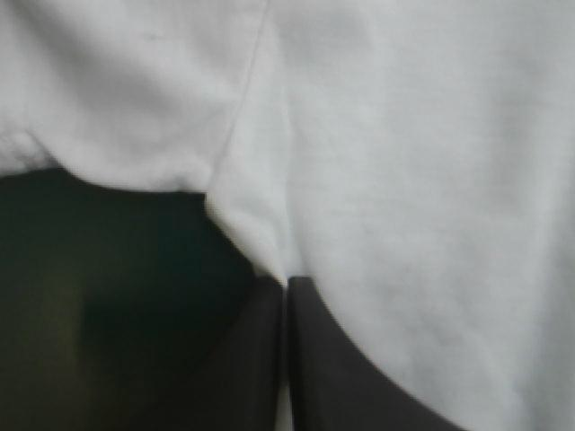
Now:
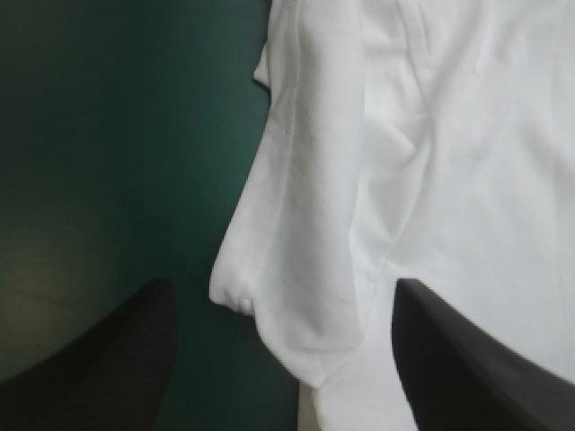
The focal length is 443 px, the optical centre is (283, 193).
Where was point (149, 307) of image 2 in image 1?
on the gripper
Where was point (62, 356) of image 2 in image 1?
on the gripper
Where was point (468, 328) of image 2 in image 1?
on the gripper
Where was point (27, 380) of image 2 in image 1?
on the gripper
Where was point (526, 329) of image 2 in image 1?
out of view
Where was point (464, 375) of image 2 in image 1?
on the gripper
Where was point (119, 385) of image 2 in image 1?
on the gripper
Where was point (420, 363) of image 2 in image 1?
on the gripper
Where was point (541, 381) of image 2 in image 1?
on the gripper
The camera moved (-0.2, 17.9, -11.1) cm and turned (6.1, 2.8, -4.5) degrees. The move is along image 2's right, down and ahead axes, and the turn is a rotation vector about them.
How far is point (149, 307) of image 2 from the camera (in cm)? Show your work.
In image 1: it moves with the camera, so can't triangulate
Depth: about 9.8 cm
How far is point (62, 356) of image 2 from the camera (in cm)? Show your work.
In image 1: it moves with the camera, so can't triangulate
Depth: about 8.0 cm
